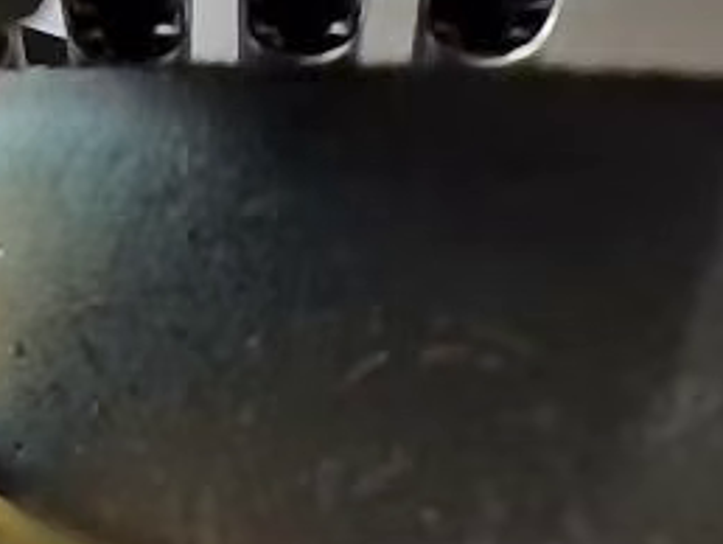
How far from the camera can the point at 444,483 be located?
0.08m

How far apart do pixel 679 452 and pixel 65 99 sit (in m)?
0.07

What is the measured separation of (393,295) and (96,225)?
33 mm

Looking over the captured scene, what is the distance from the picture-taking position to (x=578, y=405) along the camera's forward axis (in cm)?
7.9

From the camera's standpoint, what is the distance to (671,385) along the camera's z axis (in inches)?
3.02

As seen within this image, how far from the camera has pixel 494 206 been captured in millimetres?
80

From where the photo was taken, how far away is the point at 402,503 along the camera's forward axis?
0.08 metres

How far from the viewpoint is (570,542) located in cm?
7.8

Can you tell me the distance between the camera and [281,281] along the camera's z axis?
8.4cm

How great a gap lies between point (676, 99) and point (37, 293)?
0.07 metres

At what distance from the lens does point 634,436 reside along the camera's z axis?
78 millimetres

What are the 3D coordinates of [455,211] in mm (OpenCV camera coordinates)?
(8, -5, 81)

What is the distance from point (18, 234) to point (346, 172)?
0.04m

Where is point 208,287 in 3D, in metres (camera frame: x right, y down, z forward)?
(-0.015, 0.001, 0.086)

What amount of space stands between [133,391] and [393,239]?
0.105 ft

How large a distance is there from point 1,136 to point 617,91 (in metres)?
0.06

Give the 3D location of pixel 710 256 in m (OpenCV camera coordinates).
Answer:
(0.027, -0.001, 0.076)

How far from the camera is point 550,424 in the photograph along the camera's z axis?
0.08 meters
